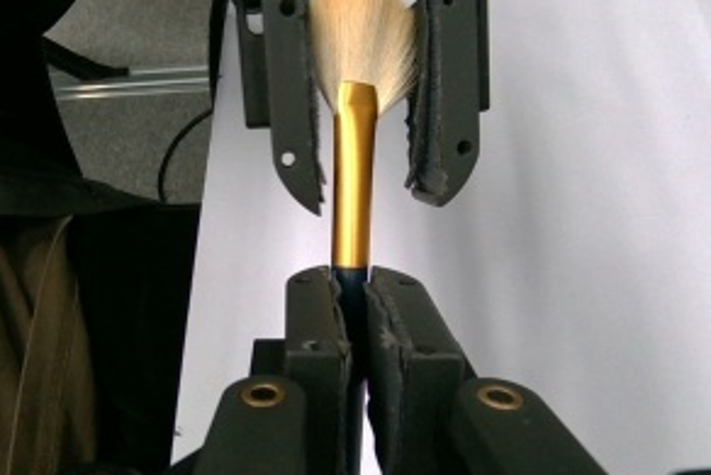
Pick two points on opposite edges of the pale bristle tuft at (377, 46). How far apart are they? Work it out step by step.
Physical size ~ 1.7 cm
Edge pixels: (315, 46), (412, 46)
Size in the image = 412 - 315 = 97 px
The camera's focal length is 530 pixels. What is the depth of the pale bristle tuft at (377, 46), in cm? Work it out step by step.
Distance = focal length * physical size / size in the image = 530 * 1.7 / 97 = 9.3 cm
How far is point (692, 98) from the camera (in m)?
0.262
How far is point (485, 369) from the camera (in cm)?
21.3
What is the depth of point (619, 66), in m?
0.277
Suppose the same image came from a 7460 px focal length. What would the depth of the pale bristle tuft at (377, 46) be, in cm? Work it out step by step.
Distance = focal length * physical size / size in the image = 7460 * 1.7 / 97 = 130.7 cm
